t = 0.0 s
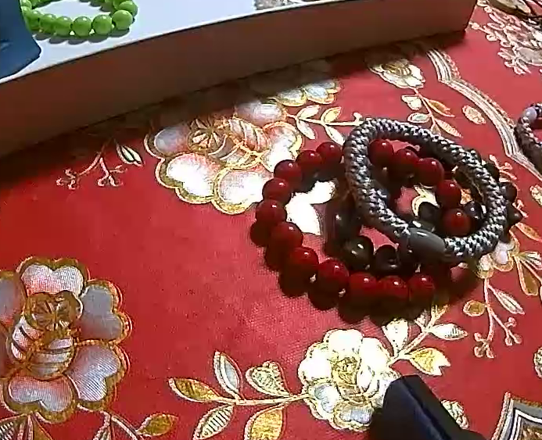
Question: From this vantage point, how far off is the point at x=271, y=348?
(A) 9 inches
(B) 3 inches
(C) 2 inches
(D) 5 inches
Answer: D

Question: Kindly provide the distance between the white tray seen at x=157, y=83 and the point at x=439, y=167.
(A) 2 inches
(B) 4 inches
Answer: B

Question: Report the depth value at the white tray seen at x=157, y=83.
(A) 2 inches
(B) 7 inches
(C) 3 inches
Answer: B

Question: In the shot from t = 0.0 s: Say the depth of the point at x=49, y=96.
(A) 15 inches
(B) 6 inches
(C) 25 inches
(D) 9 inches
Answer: B

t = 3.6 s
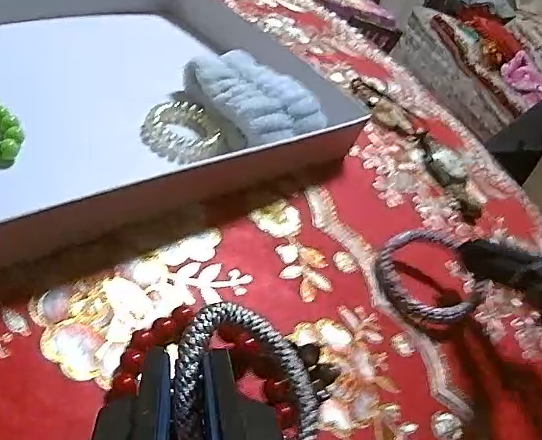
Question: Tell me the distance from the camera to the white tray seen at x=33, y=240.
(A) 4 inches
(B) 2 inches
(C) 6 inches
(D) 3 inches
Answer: C

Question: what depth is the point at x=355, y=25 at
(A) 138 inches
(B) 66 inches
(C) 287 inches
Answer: B

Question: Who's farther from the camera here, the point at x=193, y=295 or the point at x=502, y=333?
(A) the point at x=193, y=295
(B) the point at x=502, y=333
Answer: B

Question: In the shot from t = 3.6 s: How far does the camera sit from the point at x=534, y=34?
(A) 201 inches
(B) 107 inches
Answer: B

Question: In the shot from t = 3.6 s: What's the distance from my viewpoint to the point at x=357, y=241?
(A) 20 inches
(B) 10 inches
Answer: B

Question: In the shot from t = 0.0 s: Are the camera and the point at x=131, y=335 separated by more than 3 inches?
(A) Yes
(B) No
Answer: A

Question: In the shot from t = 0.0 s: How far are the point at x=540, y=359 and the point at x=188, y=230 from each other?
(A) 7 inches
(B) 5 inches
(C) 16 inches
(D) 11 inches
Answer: B

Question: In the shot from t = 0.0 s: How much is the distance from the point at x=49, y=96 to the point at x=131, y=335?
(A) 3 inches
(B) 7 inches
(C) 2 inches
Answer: A

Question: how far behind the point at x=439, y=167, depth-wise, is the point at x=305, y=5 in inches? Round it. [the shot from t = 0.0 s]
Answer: 1 inch.

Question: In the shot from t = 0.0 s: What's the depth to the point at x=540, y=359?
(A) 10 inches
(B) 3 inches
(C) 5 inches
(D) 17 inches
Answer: C

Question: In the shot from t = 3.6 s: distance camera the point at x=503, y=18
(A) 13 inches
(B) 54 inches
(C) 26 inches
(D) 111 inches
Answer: D

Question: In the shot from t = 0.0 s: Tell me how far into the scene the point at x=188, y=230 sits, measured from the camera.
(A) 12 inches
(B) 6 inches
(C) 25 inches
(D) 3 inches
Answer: B

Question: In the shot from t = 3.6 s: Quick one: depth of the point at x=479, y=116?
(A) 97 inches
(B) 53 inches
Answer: A

